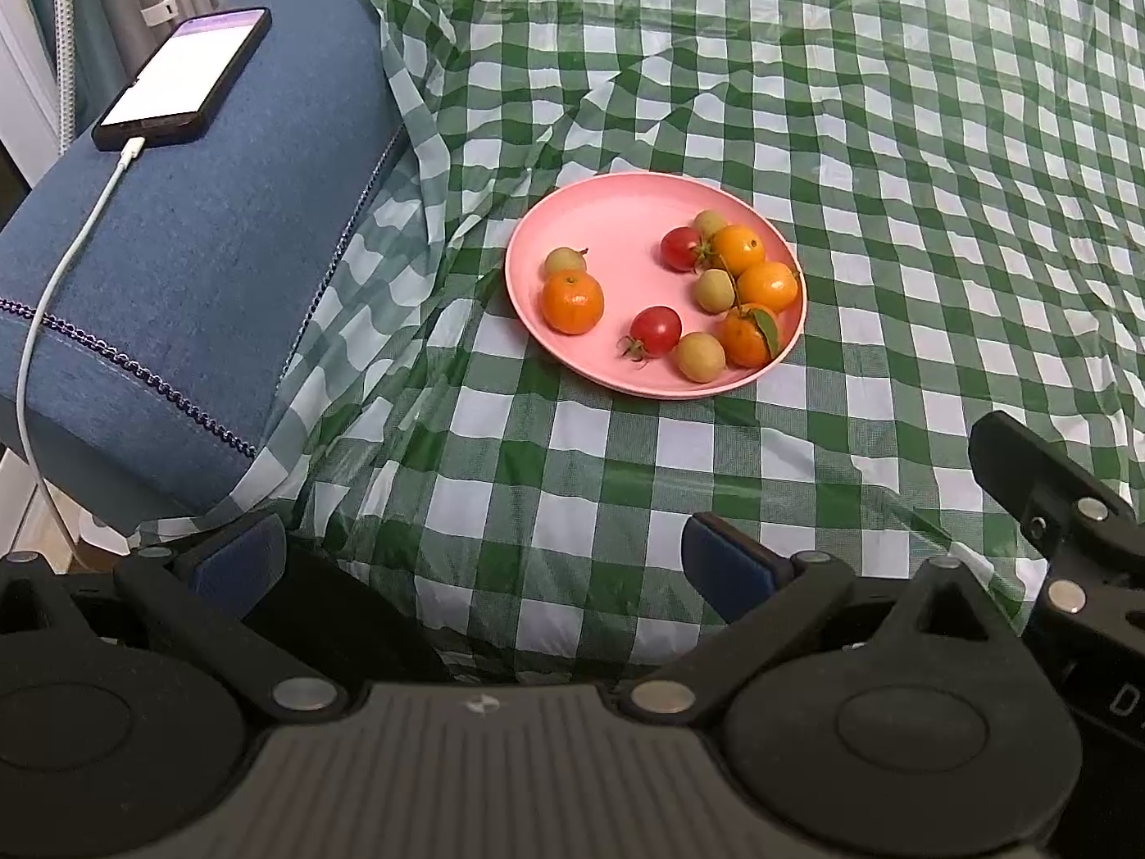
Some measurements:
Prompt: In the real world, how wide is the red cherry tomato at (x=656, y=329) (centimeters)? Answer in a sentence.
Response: The breadth of the red cherry tomato at (x=656, y=329) is about 3.0 centimetres.

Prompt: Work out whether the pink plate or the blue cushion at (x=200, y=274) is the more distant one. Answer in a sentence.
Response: Of the pink plate and the blue cushion at (x=200, y=274), the more remote from the camera is the pink plate.

